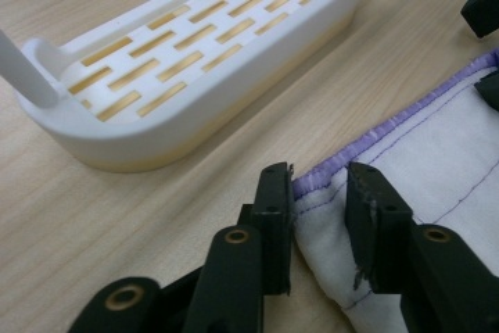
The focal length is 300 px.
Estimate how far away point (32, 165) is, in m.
0.111
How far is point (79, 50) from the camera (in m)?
0.118
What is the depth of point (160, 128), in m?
0.097
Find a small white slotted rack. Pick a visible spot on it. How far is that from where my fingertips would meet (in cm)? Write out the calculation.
Where the fingertips would meet: at (319, 186), depth ≈ 11.4 cm
Small white slotted rack: at (130, 93), depth ≈ 11.5 cm
Ahead = object depth − fingertip depth = 11.5 − 11.4 = 0.1 cm
Right of the fingertips ≈ -7.2 cm
Down from the fingertips ≈ -3.6 cm
Total distance = √(ahead² + right² + down²) = √(0.1² + (-7.2)² + (-3.6)²) = 8.1 cm
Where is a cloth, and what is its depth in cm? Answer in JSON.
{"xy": [484, 169], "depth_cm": 12.6}
